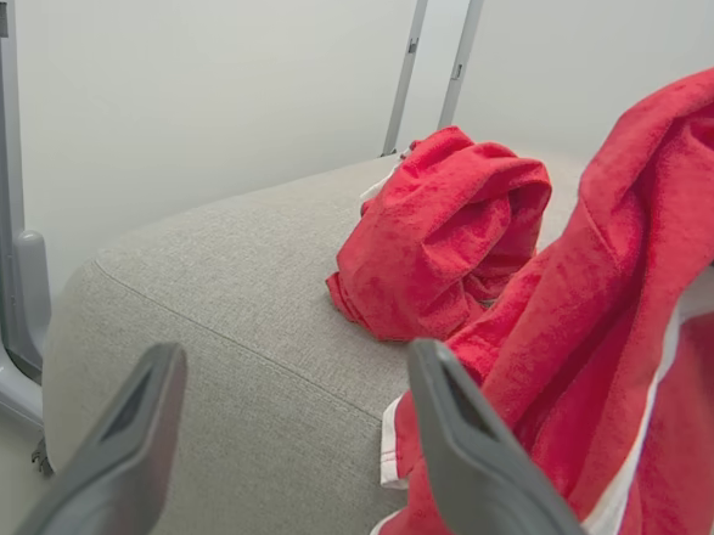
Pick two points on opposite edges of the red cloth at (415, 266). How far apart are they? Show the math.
Actual size ≈ 14.2 cm
Edges: (364, 327), (512, 154)
Size in the image = √((512 - 364)² + (327 - 154)²) = 228 px
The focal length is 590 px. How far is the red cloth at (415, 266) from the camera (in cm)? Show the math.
Distance = focal length × actual size / size in the image = 590 × 14.2 / 228 = 36.7 cm
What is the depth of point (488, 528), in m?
0.068
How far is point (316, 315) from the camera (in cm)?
42.3
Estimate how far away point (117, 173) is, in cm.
82.7
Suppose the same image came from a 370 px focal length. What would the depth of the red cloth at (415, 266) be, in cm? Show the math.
Distance = focal length × actual size / size in the image = 370 × 14.2 / 228 = 23.0 cm
